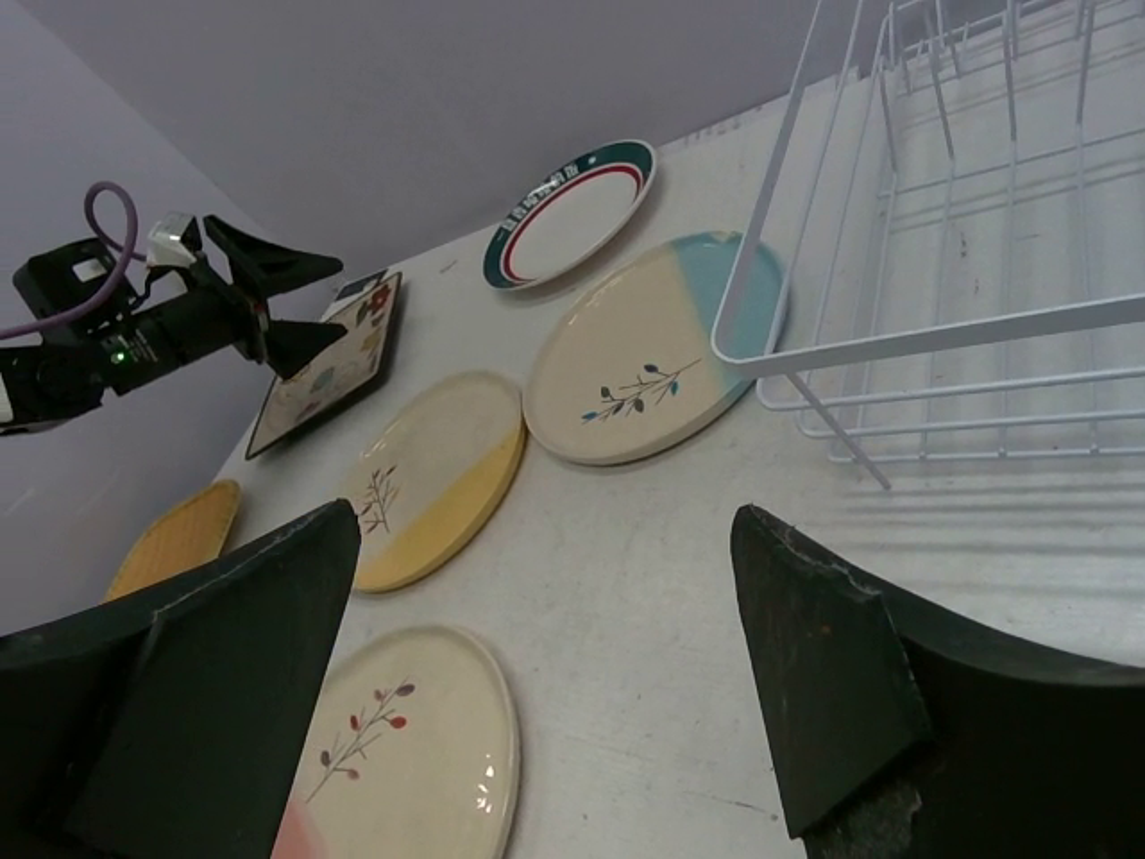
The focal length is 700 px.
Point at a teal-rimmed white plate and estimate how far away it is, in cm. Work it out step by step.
Position in the image: (562, 222)
Edges: (485, 278), (654, 152)
Span in pixels = √((654 − 485)² + (278 − 152)²) = 211 px
Physical span ≈ 20.1 cm
Depth = focal length × physical span / span in pixels = 700 × 20.1 / 211 = 66.7 cm
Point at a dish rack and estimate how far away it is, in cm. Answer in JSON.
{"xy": [963, 242], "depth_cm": 39.4}
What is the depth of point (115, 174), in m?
0.853
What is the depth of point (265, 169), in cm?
90.6
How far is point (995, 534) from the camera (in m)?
0.291
